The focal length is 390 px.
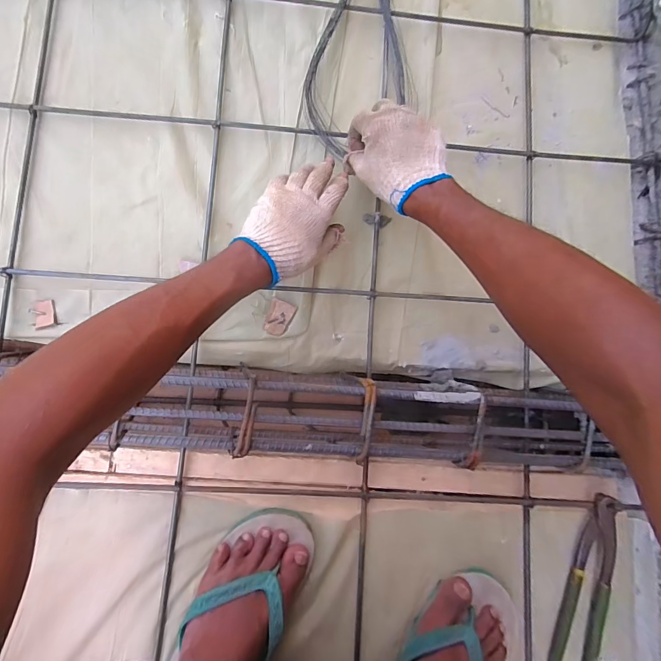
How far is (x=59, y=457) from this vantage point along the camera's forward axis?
22.2cm

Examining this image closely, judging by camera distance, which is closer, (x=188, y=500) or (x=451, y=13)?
(x=188, y=500)

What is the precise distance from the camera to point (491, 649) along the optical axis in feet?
1.72

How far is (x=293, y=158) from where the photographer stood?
0.52m

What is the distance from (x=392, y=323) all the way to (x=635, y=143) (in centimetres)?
44.0

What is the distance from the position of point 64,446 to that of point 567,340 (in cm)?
33.0

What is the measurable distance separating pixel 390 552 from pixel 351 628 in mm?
99

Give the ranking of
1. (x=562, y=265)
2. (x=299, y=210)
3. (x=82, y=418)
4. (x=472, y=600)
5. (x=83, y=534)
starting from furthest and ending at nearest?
(x=472, y=600), (x=83, y=534), (x=299, y=210), (x=562, y=265), (x=82, y=418)

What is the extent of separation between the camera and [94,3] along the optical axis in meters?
0.46

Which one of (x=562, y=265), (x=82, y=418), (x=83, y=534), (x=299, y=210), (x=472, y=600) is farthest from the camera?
(x=472, y=600)

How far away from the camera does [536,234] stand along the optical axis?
0.33 metres

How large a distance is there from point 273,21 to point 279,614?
768mm

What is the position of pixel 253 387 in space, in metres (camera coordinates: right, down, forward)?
(-0.098, 0.064, 0.465)

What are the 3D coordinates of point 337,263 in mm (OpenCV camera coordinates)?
(3, -99, 541)

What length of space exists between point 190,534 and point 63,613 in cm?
16.7

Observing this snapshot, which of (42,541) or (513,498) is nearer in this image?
(42,541)

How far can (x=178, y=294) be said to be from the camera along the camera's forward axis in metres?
0.31

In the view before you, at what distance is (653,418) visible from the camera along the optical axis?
0.24 m

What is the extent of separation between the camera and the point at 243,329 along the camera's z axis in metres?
0.52

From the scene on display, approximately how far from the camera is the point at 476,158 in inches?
22.61

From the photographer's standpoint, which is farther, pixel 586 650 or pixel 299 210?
pixel 586 650

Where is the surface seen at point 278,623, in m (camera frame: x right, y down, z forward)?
(-0.066, 0.321, 0.462)

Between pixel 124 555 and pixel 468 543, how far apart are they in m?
0.43
